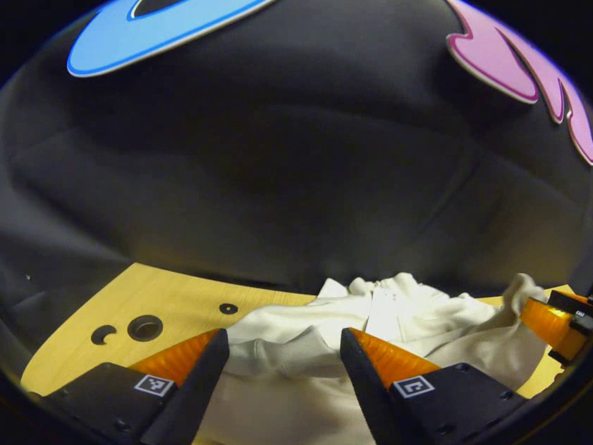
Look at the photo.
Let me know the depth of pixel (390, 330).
23.7 centimetres
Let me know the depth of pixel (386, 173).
16.1 centimetres
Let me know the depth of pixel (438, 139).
13.4 centimetres
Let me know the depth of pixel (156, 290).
28.8 centimetres
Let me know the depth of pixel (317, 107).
13.4 centimetres
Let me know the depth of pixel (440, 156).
14.3 centimetres
